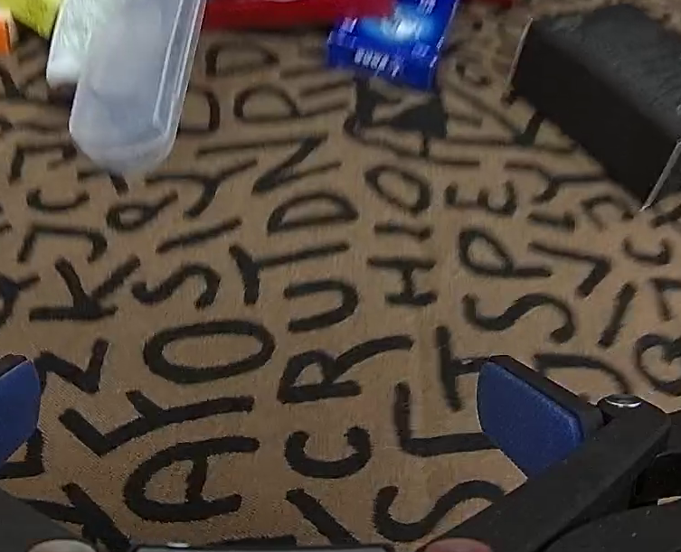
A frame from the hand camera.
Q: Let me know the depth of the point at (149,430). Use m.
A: 0.200 metres
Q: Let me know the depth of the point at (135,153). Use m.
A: 0.266 metres
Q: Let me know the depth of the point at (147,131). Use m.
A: 0.264 metres
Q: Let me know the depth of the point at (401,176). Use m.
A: 0.290 metres
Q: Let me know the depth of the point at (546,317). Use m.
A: 0.249 metres
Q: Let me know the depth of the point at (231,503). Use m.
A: 0.188 metres
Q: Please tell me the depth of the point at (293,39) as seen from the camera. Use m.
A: 0.351 metres
